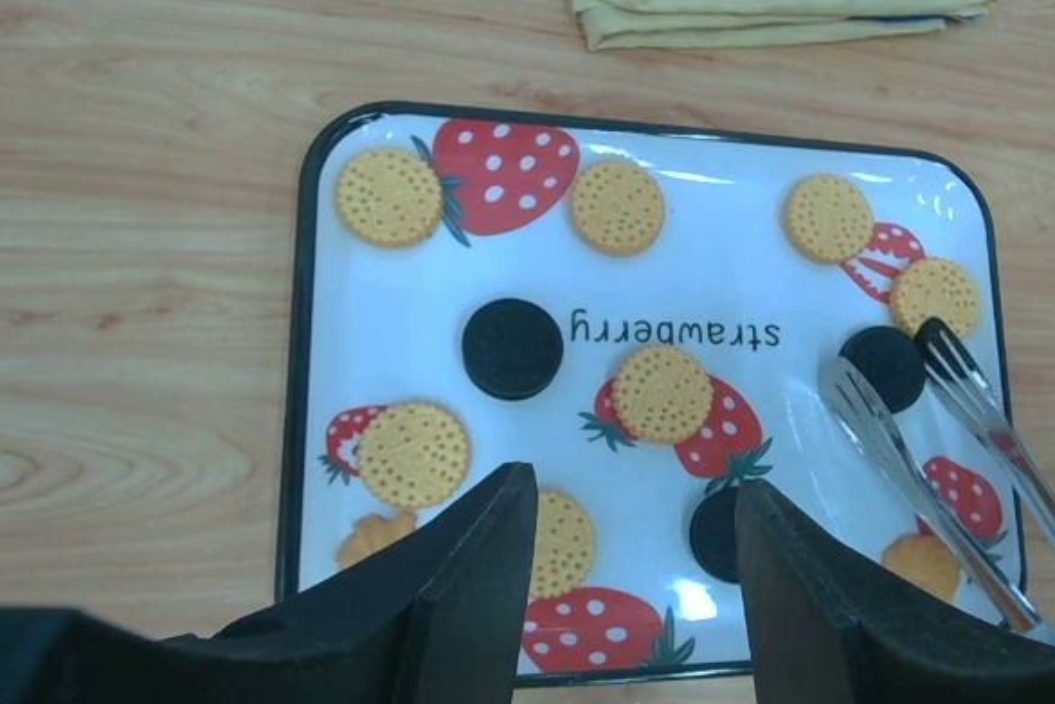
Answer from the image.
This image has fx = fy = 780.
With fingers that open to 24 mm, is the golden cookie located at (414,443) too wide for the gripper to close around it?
yes

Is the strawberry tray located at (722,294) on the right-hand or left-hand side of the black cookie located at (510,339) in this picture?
right

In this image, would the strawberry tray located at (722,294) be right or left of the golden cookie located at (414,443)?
right

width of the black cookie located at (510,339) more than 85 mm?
no

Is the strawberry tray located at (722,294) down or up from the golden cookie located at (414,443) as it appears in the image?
up

